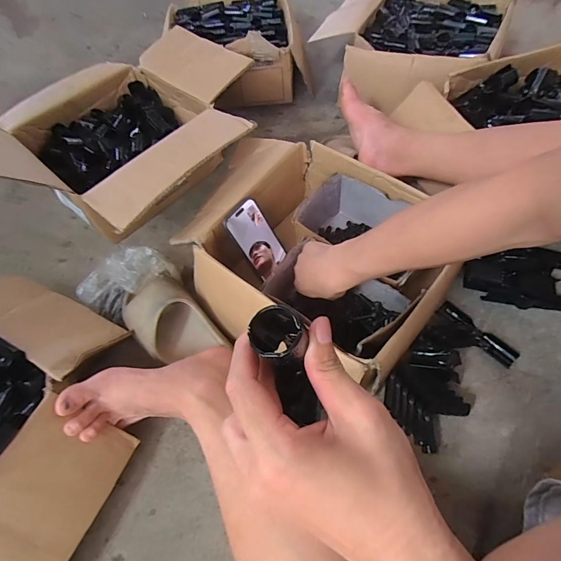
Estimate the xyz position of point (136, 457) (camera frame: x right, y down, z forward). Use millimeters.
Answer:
(-206, 254, 510)

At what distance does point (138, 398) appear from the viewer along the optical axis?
17.64 inches

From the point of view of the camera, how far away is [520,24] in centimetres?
106.0

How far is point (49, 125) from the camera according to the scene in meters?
0.768

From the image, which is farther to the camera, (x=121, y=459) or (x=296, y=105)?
(x=296, y=105)

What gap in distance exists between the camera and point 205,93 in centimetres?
73.6

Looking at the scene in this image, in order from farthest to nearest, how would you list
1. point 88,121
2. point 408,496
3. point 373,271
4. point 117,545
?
point 88,121
point 117,545
point 373,271
point 408,496

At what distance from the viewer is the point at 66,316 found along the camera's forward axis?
55.1 cm

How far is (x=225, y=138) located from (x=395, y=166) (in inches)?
12.24

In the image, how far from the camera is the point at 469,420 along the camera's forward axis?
1.679 ft

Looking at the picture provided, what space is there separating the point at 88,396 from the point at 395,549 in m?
0.406

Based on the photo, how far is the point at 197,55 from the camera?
0.790m

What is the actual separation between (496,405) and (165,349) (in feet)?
1.623

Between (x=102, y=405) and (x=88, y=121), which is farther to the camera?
(x=88, y=121)

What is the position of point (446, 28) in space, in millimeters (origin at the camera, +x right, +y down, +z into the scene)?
(401, -610, 864)

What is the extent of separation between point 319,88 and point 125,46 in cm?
71.9

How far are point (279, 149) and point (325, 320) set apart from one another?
49.4 cm

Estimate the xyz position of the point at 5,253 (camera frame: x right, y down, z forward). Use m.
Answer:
(-0.553, -0.053, 0.718)

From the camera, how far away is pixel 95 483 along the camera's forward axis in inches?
17.49

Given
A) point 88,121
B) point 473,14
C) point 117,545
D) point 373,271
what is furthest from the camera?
point 473,14

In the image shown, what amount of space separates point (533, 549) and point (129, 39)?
5.091ft

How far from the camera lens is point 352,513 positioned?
0.168 m

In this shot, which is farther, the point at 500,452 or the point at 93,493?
the point at 500,452
